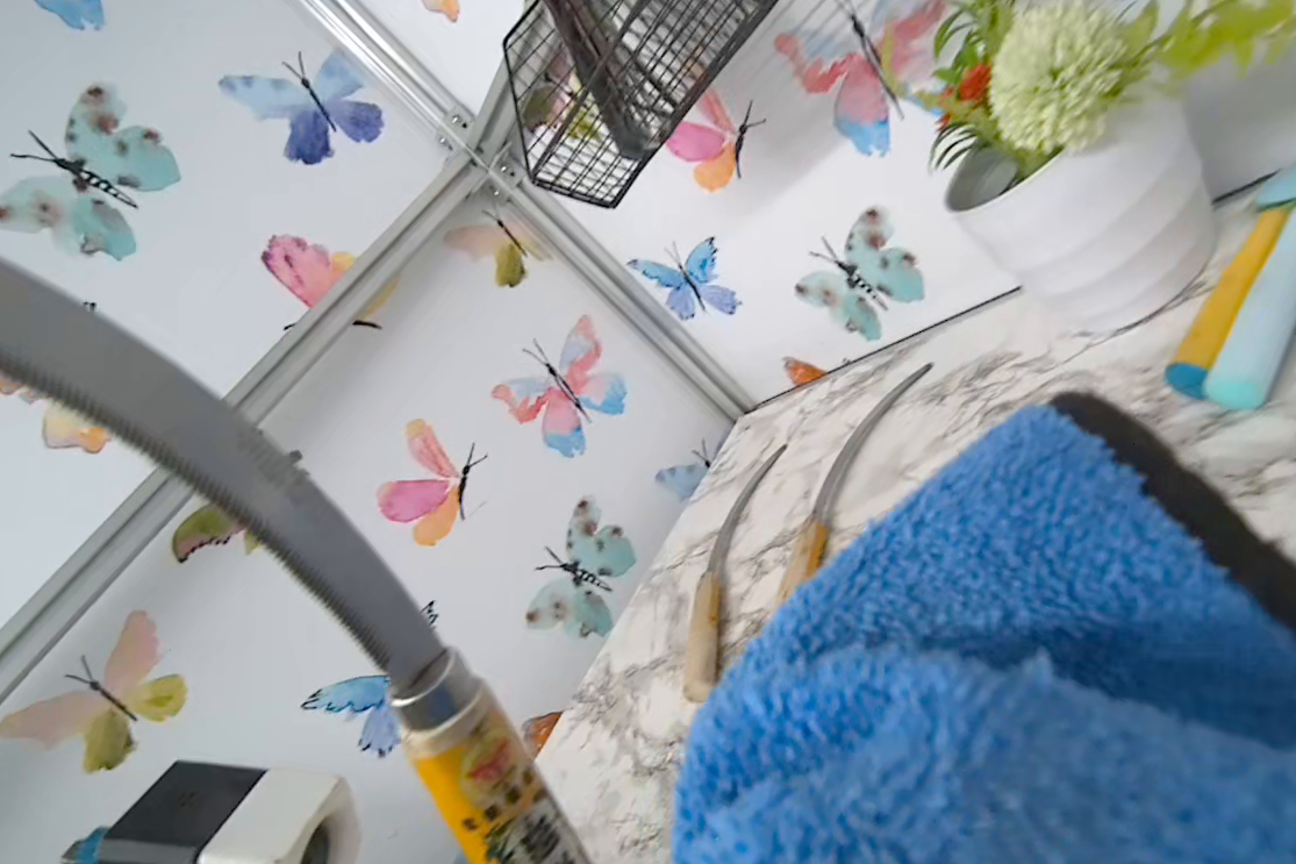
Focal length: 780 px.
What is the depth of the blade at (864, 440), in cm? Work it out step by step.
Actual size ~ 14.0 cm
Opposite edges: (811, 518), (908, 376)
Size in the image = sqrt((908 - 811)**2 + (518 - 376)**2) = 172 px
Depth = focal length * actual size / size in the image = 780 * 14.0 / 172 = 63.5 cm
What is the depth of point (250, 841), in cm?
17.4
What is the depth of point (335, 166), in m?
0.77
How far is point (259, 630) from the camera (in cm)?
70.3
